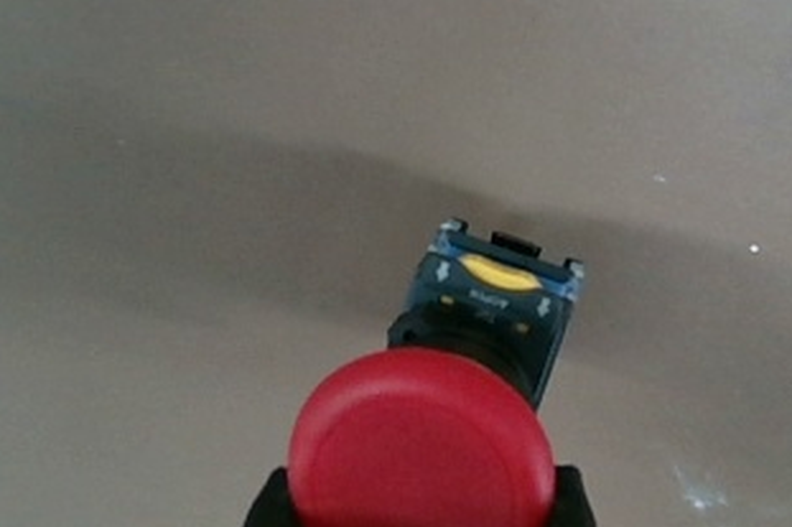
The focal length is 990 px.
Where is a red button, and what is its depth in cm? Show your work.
Position in the image: (421, 464)
Endpoints: (292, 435), (544, 519)
Span in the image = sqrt((544 - 292)**2 + (519 - 435)**2) = 266 px
Actual span ~ 3.8 cm
Distance = focal length * actual span / span in the image = 990 * 3.8 / 266 = 14.1 cm
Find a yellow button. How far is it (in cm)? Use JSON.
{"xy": [508, 278], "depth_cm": 17.6}
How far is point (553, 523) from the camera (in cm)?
14.0
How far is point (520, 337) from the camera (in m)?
0.175
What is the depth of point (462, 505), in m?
0.139
